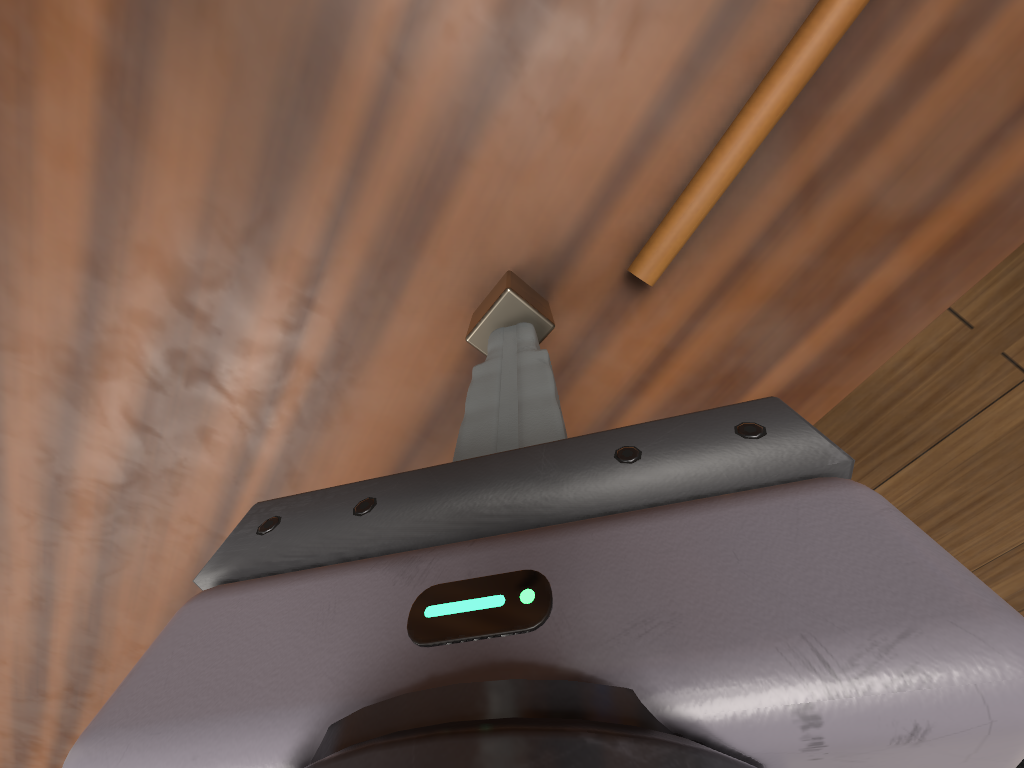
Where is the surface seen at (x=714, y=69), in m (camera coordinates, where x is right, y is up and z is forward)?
(0.088, 0.137, 0.166)

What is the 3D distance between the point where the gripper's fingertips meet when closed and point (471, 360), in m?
0.05

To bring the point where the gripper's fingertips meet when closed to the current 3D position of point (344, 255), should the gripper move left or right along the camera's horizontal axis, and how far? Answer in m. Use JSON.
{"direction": "left", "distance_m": 0.091}

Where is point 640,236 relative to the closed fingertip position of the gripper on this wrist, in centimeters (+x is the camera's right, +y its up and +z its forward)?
(6.4, 5.9, 1.3)

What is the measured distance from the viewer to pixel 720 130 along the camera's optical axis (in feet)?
0.58

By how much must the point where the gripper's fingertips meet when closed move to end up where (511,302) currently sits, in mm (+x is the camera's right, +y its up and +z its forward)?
(-2, 20, -11)

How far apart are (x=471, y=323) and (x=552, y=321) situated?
43mm

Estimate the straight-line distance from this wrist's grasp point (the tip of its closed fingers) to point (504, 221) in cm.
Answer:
6.7

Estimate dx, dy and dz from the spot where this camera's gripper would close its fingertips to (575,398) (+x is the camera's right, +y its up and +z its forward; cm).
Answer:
(3.8, -2.7, 5.9)

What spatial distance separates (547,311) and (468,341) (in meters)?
0.04

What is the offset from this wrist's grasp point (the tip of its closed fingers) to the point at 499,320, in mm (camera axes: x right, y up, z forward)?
(-8, 12, -7)

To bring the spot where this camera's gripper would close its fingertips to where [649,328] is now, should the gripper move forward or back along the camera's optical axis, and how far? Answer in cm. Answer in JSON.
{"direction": "forward", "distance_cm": 3.7}

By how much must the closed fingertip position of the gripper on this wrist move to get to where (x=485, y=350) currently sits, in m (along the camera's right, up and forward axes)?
(-0.015, -0.001, 0.001)

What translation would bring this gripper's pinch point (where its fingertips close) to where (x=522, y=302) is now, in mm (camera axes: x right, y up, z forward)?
(3, 20, -11)

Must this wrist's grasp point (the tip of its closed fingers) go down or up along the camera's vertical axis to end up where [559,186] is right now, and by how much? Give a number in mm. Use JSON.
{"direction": "up", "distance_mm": 80}

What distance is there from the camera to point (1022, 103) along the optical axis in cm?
17.2

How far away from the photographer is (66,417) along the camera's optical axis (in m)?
0.25

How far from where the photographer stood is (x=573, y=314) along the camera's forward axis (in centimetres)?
21.8

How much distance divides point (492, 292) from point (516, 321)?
0.03 m

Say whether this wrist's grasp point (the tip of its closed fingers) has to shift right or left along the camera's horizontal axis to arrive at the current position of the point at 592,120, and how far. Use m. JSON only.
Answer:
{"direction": "right", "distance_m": 0.035}
